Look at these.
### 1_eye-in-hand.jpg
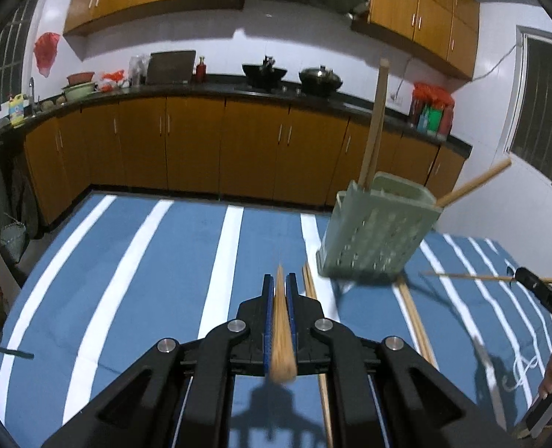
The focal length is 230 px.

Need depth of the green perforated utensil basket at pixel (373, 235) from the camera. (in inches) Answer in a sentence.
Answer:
Looking through the camera, the green perforated utensil basket at pixel (373, 235) is about 10.3 inches away.
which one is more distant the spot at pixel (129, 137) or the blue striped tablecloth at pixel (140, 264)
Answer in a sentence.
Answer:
Of the spot at pixel (129, 137) and the blue striped tablecloth at pixel (140, 264), the one farther from the camera is the spot at pixel (129, 137).
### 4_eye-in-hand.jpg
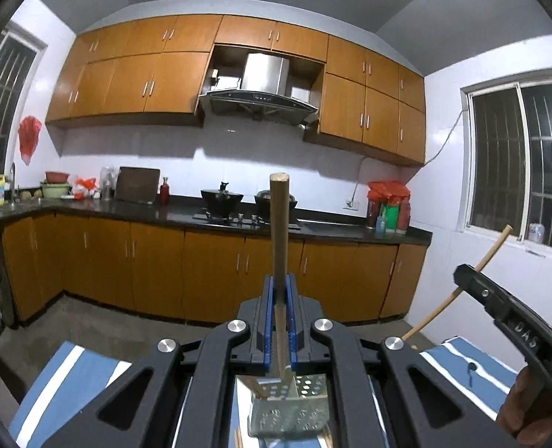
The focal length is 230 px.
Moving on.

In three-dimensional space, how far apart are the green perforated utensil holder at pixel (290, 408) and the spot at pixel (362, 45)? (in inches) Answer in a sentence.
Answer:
The estimated distance from the spot at pixel (362, 45) to the green perforated utensil holder at pixel (290, 408) is 93.8 inches.
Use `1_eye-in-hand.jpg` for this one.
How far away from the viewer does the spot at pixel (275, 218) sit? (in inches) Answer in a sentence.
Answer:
The distance from the camera to the spot at pixel (275, 218) is 15.8 inches.
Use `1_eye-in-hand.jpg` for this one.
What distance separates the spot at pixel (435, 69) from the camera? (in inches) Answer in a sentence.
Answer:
The spot at pixel (435, 69) is at a depth of 55.4 inches.
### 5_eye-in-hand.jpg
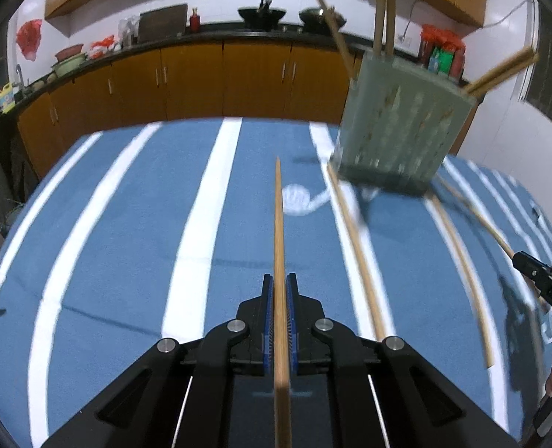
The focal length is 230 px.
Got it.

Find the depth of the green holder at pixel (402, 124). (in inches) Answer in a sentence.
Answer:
The camera is separated from the green holder at pixel (402, 124) by 7.2 inches.
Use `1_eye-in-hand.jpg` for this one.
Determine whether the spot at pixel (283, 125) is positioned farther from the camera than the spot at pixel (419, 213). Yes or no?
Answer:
Yes.
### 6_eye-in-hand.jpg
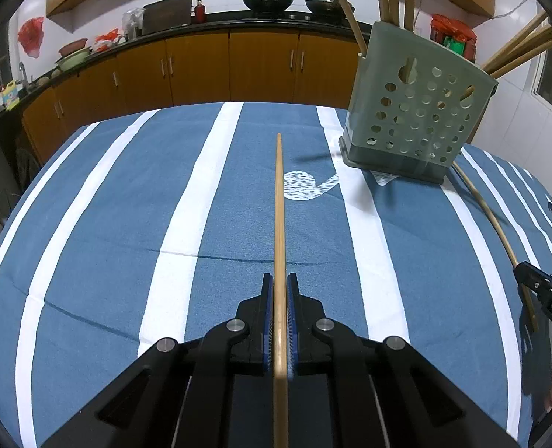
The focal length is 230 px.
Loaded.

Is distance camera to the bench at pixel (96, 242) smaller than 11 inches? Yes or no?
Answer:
Yes.
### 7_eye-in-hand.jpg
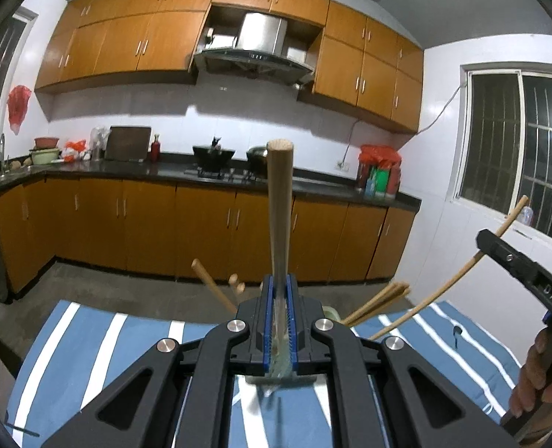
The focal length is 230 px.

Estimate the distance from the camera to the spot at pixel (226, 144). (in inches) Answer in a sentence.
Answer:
The spot at pixel (226, 144) has a depth from the camera of 70.6 inches.
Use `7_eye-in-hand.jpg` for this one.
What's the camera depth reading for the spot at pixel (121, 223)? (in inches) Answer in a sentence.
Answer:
The depth of the spot at pixel (121, 223) is 49.5 inches.
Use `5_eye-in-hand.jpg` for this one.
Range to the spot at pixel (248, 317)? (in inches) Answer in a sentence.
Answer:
Along the camera's viewing axis, the spot at pixel (248, 317) is 3.3 inches out.
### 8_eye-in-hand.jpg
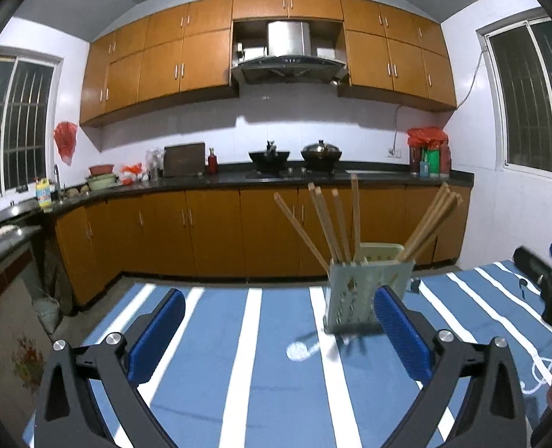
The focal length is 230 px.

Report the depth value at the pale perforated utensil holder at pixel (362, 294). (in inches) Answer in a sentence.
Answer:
The estimated depth of the pale perforated utensil holder at pixel (362, 294) from the camera is 12.6 inches.
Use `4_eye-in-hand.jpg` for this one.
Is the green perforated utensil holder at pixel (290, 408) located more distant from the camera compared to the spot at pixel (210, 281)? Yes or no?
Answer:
No.
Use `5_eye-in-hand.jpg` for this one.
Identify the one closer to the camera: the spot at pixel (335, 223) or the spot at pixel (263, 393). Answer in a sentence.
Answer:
Comparing how far the spot at pixel (335, 223) and the spot at pixel (263, 393) are from the camera, the nearer is the spot at pixel (263, 393).
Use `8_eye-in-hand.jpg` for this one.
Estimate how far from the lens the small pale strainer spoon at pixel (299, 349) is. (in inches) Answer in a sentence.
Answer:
By my estimate, the small pale strainer spoon at pixel (299, 349) is 12.7 inches from the camera.
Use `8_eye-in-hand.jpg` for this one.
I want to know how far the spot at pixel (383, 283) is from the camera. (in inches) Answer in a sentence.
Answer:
The range from the camera to the spot at pixel (383, 283) is 12.2 inches.
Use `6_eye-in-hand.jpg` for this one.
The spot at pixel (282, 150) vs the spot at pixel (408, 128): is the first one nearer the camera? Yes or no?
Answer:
No.
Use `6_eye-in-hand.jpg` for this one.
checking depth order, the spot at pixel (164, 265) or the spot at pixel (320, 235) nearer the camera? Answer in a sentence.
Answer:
For the spot at pixel (164, 265) versus the spot at pixel (320, 235), closer to the camera is the spot at pixel (164, 265).
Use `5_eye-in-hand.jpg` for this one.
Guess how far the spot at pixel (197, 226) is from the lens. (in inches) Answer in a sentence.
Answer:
The camera sees the spot at pixel (197, 226) at a depth of 7.3 inches.
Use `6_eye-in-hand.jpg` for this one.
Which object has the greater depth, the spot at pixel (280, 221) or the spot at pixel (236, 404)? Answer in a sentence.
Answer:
Seen from the camera, of the spot at pixel (280, 221) and the spot at pixel (236, 404) the further one is the spot at pixel (280, 221).
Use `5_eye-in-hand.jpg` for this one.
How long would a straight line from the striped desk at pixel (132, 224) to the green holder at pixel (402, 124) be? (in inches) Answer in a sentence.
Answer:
Taking depth into account, the striped desk at pixel (132, 224) and the green holder at pixel (402, 124) are 10.8 inches apart.
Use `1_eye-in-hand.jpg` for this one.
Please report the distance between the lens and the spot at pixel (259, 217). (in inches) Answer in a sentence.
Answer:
In camera coordinates, the spot at pixel (259, 217) has a depth of 15.6 inches.
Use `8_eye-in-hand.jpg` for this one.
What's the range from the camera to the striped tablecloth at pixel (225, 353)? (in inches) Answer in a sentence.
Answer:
The striped tablecloth at pixel (225, 353) has a depth from the camera of 12.3 inches.
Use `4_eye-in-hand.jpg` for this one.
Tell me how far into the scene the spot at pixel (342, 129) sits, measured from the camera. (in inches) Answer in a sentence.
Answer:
Looking through the camera, the spot at pixel (342, 129) is about 62.8 inches away.
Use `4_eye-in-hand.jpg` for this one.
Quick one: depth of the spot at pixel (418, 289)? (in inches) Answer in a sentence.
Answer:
Looking through the camera, the spot at pixel (418, 289) is about 68.2 inches away.
